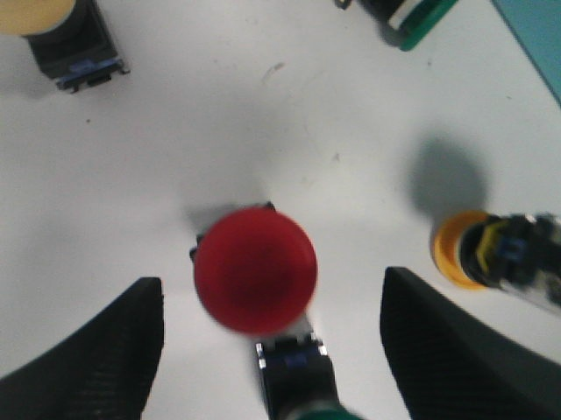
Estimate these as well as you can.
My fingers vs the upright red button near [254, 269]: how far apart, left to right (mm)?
left: 7mm
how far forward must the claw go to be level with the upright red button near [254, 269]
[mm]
about 22mm
